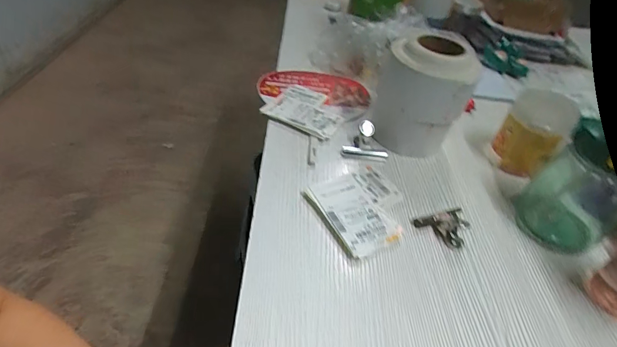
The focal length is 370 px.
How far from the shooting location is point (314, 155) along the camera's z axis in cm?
61.4

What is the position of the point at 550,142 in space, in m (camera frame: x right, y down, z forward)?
(0.391, -0.051, 0.605)

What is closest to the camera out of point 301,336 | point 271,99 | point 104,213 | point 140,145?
point 301,336

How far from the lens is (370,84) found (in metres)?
0.864

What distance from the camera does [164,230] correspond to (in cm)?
126.4

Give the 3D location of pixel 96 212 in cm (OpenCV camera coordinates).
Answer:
(-75.5, 13.9, 133.3)

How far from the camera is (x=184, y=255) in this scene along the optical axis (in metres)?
1.170

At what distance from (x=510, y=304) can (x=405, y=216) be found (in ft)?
0.545

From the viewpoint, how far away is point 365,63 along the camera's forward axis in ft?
2.816

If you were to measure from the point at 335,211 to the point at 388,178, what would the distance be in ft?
0.382

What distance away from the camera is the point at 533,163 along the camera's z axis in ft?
1.989

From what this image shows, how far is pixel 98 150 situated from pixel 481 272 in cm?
156.3

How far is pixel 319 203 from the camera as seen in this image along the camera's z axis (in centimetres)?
53.6

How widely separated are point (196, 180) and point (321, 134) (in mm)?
897

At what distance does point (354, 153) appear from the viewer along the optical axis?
623 mm

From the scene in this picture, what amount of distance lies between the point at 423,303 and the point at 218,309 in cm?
78.8

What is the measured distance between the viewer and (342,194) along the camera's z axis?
55.1 centimetres

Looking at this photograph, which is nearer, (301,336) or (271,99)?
(301,336)

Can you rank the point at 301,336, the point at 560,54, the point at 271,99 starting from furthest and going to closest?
1. the point at 560,54
2. the point at 271,99
3. the point at 301,336

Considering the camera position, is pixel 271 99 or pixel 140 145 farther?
pixel 140 145

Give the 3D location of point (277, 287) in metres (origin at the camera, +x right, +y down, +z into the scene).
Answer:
(-0.037, 0.132, 0.436)

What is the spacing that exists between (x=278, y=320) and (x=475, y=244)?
29.3 cm

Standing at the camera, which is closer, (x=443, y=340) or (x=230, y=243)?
(x=443, y=340)
